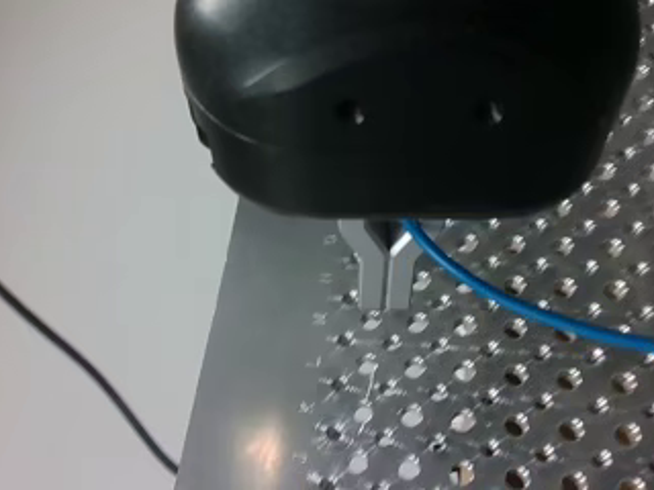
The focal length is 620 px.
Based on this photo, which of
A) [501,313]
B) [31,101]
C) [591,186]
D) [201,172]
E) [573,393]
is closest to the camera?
[573,393]

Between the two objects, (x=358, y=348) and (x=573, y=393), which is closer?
(x=573, y=393)

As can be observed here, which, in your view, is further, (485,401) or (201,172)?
(201,172)

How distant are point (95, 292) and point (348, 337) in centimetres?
12.7

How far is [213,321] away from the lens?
28.1cm

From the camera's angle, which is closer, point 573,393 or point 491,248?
point 573,393

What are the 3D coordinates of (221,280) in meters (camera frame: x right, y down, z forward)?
(-0.049, 0.017, 0.291)

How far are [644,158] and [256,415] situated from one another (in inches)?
8.22

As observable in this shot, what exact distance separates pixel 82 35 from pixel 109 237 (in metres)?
0.160

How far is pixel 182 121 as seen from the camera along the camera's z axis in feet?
1.139

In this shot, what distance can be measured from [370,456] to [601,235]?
0.137 m

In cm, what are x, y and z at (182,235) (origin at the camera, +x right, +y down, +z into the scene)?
(-7.1, -0.4, 31.0)

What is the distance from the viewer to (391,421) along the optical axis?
24.6 centimetres

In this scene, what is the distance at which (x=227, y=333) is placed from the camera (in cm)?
27.7

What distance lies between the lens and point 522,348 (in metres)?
0.251

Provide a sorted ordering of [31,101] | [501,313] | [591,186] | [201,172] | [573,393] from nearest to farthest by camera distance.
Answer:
[573,393]
[501,313]
[591,186]
[201,172]
[31,101]

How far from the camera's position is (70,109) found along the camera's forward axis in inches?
14.44

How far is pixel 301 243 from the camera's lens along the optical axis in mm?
293

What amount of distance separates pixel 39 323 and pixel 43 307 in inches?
0.40

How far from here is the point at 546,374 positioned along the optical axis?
24.4 cm

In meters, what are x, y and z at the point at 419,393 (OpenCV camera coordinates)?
(0.038, 0.060, 0.250)

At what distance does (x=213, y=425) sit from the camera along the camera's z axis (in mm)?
258

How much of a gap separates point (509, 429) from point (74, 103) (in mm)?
297
